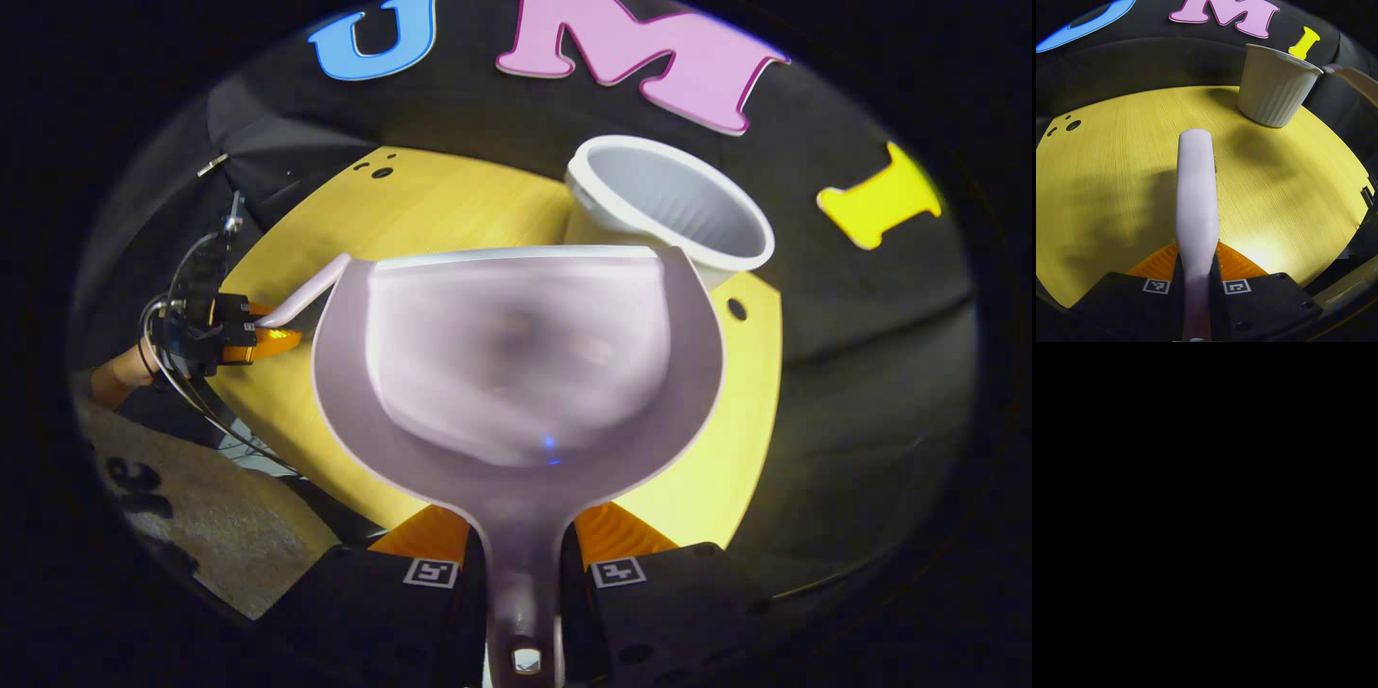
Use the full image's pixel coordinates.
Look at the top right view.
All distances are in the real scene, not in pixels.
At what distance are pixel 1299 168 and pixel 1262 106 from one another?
0.186 meters

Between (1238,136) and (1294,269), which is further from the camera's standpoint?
(1238,136)

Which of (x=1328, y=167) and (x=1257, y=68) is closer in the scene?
(x=1257, y=68)

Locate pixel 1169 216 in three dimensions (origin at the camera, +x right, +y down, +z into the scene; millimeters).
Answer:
(-52, 72, 200)

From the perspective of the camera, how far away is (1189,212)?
0.352 ft

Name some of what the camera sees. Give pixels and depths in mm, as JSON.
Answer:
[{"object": "pale broom handle", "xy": [1196, 190], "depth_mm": 116}, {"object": "bare yellow desktop", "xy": [1108, 190], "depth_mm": 204}]

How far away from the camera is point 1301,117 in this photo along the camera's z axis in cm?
47.8

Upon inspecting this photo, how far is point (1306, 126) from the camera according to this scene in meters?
0.437

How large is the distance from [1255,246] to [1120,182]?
237 millimetres

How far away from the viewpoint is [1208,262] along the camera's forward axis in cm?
9.2

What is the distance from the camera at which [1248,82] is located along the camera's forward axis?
0.975ft

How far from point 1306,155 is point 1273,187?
0.558 ft

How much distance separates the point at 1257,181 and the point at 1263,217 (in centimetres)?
7.3

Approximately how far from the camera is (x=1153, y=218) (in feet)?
0.636

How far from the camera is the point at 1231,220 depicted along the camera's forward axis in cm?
21.2

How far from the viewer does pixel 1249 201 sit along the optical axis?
23.4 cm

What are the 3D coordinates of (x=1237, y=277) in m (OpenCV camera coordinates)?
(0.023, 0.081, 0.077)

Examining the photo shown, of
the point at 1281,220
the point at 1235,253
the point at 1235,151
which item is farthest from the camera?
the point at 1235,151
